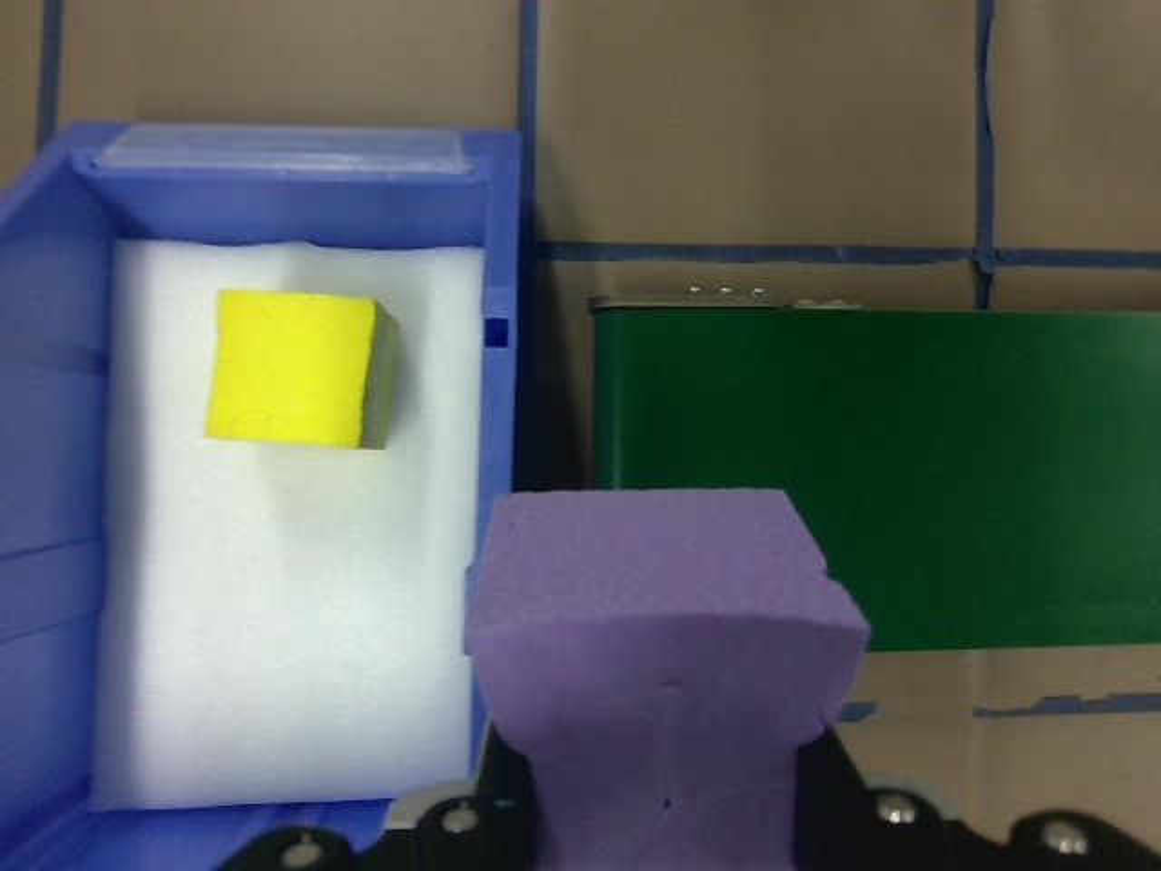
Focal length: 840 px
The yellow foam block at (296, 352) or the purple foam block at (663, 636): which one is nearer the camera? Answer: the purple foam block
